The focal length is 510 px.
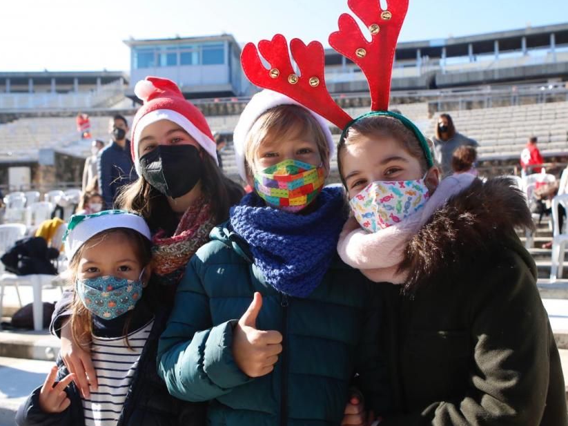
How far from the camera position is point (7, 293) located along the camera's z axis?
7625mm

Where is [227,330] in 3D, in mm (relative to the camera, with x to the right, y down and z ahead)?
(-140, 292, 1275)

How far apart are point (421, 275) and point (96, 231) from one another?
1092mm

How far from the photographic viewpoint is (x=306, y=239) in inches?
54.4

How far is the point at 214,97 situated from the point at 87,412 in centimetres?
3722

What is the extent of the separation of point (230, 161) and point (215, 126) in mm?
7992

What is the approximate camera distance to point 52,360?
15.1 ft

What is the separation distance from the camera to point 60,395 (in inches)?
63.5

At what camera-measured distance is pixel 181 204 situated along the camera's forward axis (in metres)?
1.92

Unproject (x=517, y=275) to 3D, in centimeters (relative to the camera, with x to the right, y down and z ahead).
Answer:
(54, 14, 114)

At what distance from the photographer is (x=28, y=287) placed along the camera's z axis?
8.13 meters

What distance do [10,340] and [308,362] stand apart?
4488 mm

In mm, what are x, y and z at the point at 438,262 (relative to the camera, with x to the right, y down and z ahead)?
(358, 113, 1163)

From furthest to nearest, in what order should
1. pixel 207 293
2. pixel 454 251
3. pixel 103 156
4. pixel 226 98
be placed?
1. pixel 226 98
2. pixel 103 156
3. pixel 207 293
4. pixel 454 251

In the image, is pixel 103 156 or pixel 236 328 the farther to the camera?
pixel 103 156

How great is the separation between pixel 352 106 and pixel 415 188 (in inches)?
1048

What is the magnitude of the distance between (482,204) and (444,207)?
0.09 m

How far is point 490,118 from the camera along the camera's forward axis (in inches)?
894

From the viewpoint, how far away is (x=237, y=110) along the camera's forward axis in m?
28.8

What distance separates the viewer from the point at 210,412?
4.86 ft

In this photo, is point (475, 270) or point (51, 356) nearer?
point (475, 270)

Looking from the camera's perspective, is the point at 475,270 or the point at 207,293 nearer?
the point at 475,270

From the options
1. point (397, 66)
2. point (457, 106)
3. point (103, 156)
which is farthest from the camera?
point (397, 66)
